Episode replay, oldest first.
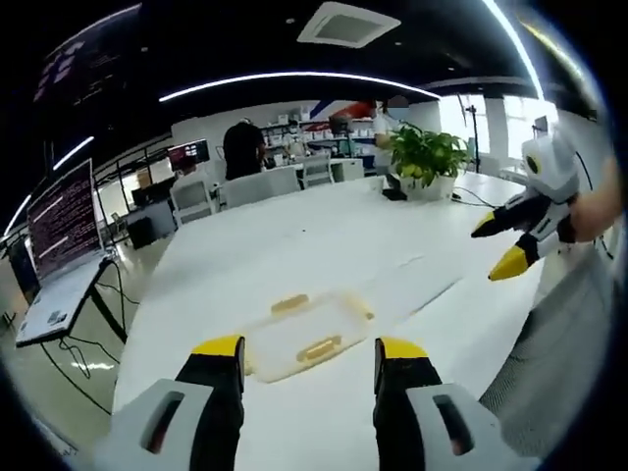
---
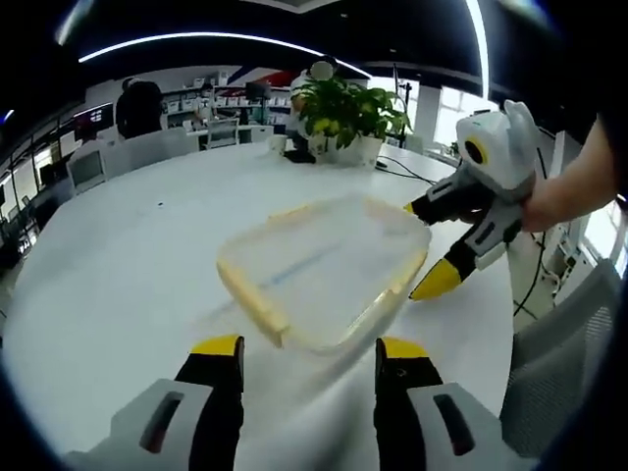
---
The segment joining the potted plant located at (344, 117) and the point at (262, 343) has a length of 62 cm.
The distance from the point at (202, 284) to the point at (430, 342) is 23 cm.
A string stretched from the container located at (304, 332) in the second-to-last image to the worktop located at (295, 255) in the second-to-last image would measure 24 cm.
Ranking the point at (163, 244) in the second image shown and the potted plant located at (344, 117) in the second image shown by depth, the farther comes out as the potted plant located at (344, 117) in the second image shown.
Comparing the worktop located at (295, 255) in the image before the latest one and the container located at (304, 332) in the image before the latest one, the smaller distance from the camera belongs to the container.
